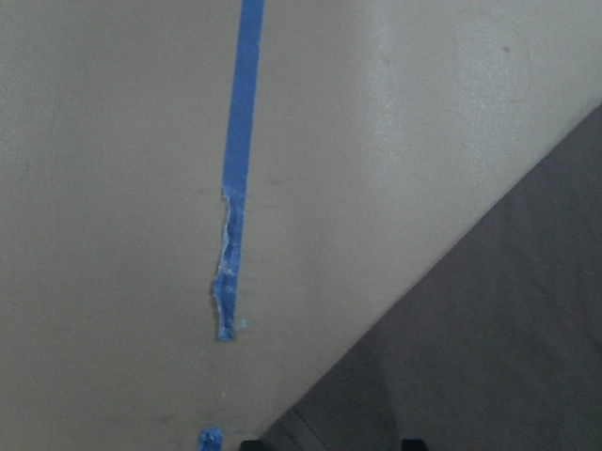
In camera coordinates, the spot at [276, 419] has a depth of one hundred fifty-seven millimetres.
The spot at [199, 106] is at a depth of one hundred eighty-four millimetres.
The picture puts the spot at [506, 315] at a depth of one hundred seventy-five millimetres.
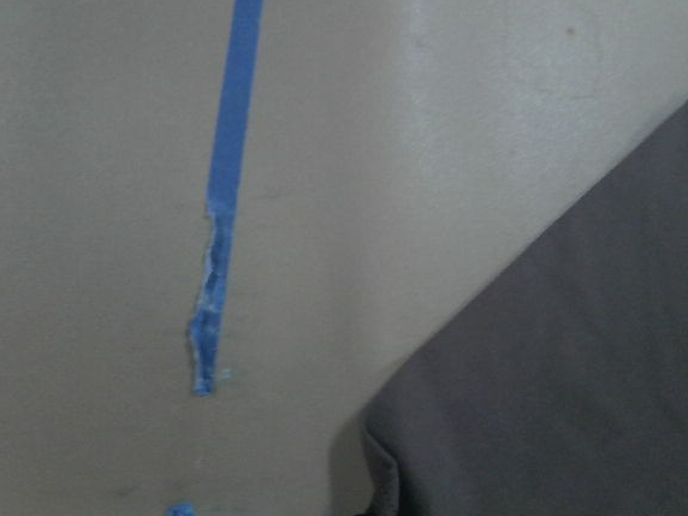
In camera coordinates, the spot at [136, 503] has a depth of one hundred fifty-seven millimetres.
The spot at [319, 336] is at a depth of one hundred seventy-five millimetres.
The picture puts the spot at [249, 184] at a depth of one hundred eighty-three millimetres.
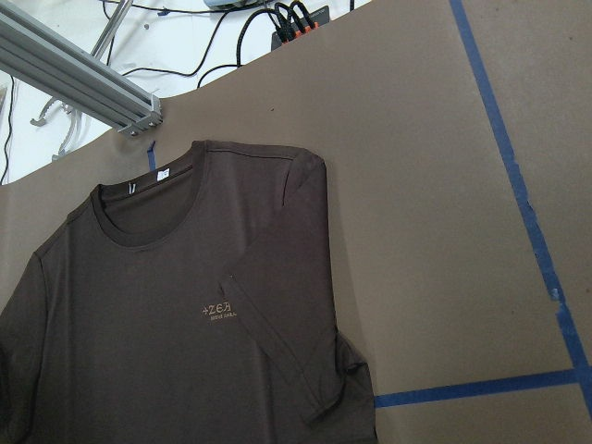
In camera coordinates, the spot at [73, 326] has a depth of five hundred fifty-eight millimetres.
The spot at [100, 67] is at a depth of four hundred seventy-seven millimetres.
The picture puts the spot at [484, 288] at a depth of three hundred fifty-two millimetres.
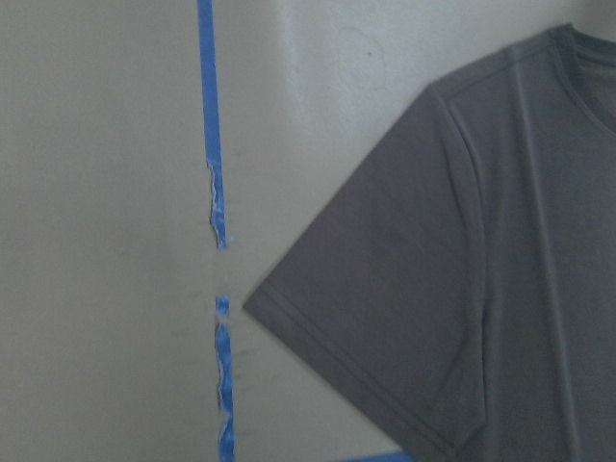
In camera coordinates, the spot at [402, 151] has a depth of three hundred thirty-four millimetres.
The spot at [553, 192] is at a depth of three hundred sixty millimetres.
The picture puts the spot at [134, 22] at a depth of three hundred millimetres.
